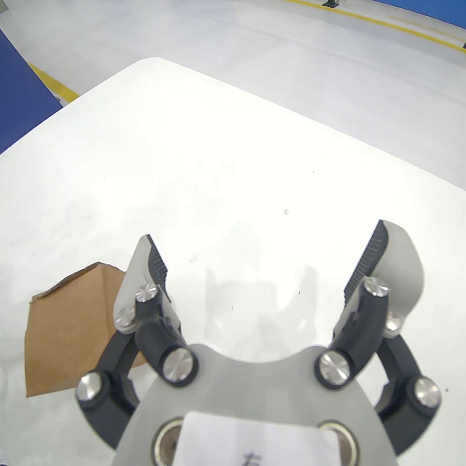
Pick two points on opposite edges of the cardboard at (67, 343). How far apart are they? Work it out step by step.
True size ≈ 9.4 cm
Opposite edges: (61, 389), (79, 270)
Size in pixels = sqrt((79 - 61)^2 + (389 - 270)^2) = 120 px
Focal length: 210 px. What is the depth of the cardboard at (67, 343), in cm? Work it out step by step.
Distance from the camera = focal length * true size / size in pixels = 210 * 9.4 / 120 = 16.4 cm
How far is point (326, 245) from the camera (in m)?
0.269
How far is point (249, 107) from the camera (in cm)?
39.6
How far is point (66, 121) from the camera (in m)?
0.397
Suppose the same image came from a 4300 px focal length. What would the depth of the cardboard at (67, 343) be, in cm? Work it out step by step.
Distance from the camera = focal length * true size / size in pixels = 4300 * 9.4 / 120 = 336.8 cm
